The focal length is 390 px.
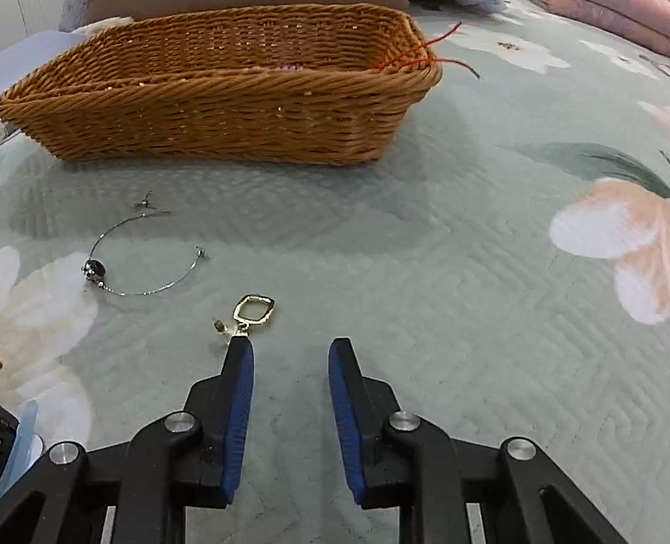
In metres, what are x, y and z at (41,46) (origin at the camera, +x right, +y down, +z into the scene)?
(-0.404, -0.317, 0.357)

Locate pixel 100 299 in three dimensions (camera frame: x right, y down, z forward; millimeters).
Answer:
(-103, 14, 149)

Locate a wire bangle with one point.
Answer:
[140, 262]

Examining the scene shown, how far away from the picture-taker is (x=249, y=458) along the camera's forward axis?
0.363ft

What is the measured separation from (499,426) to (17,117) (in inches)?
11.31

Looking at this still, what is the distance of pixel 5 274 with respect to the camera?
154 millimetres

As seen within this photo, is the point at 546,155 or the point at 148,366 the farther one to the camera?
the point at 546,155

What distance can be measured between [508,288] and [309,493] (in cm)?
11.4

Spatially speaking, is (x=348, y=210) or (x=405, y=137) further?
(x=405, y=137)

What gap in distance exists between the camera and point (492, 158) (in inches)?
8.85

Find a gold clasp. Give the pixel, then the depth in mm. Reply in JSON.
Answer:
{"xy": [250, 312], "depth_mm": 148}

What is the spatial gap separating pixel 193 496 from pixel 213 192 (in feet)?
0.532

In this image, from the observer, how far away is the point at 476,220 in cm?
18.6

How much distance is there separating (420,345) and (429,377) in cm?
1.3

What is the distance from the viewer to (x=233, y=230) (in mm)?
178

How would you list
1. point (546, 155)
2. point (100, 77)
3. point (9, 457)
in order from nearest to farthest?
point (9, 457) → point (546, 155) → point (100, 77)

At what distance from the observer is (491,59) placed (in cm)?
37.5

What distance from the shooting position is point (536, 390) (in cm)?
12.6

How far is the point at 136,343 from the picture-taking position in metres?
0.137
